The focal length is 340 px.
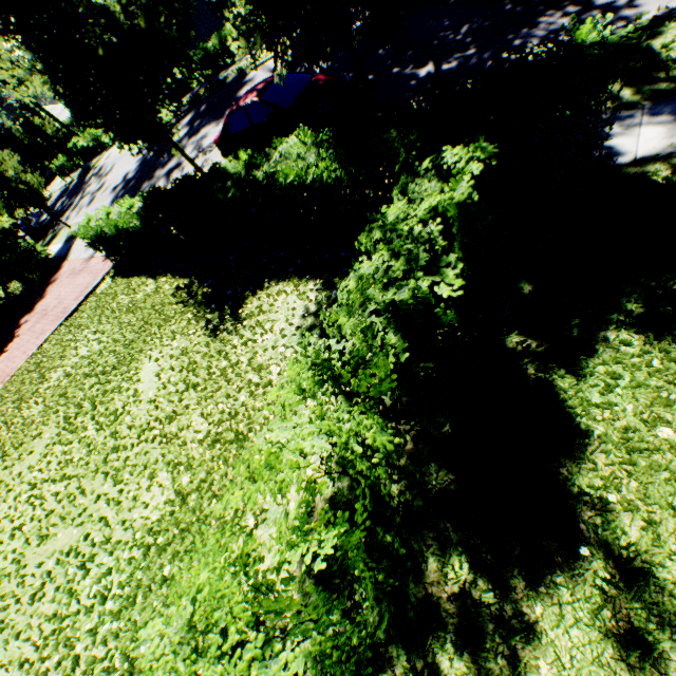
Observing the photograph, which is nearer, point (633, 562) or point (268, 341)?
point (633, 562)

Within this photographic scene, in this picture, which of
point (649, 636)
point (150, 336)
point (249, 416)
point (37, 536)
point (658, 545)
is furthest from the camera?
point (150, 336)

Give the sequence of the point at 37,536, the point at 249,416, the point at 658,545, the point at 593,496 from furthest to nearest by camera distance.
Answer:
the point at 37,536 > the point at 249,416 > the point at 593,496 > the point at 658,545

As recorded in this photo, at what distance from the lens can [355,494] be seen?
3621 mm

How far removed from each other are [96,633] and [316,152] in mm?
7302

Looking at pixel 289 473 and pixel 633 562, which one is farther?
pixel 289 473

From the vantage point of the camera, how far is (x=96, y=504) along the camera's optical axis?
5598 millimetres

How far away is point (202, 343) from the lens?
6949 mm

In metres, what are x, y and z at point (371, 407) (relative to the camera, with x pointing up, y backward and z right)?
(-0.56, -2.74, 0.27)

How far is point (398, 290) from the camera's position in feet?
9.53

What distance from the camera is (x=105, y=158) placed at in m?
33.5

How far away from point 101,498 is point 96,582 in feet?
4.74

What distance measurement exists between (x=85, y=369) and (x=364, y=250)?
9210mm

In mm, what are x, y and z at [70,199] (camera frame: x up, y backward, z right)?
(13497, -32844, -26018)

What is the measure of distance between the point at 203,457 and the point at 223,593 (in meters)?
3.07

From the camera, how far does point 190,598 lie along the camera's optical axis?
234 centimetres

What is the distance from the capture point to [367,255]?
11.7ft

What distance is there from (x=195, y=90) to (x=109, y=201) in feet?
34.4

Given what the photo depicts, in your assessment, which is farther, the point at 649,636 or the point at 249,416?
the point at 249,416

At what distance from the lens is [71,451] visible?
22.3 feet

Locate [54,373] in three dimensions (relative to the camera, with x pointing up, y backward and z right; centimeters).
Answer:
(-105, -1002, -840)

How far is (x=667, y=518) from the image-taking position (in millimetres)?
2447

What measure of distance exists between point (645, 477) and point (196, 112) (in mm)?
26209
